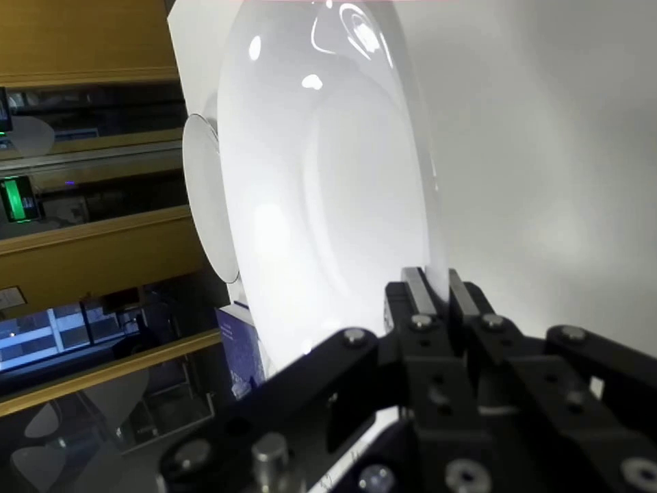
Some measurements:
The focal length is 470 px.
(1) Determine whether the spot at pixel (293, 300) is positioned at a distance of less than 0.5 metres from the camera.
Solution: yes
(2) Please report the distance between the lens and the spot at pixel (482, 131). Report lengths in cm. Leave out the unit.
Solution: 27.3
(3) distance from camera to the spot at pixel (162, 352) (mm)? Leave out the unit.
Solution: 3433
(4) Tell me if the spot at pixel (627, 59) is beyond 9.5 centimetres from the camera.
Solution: yes
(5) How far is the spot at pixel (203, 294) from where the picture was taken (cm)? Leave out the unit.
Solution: 437.0
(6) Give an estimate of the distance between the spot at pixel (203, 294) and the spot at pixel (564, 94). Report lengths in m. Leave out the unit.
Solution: 4.364
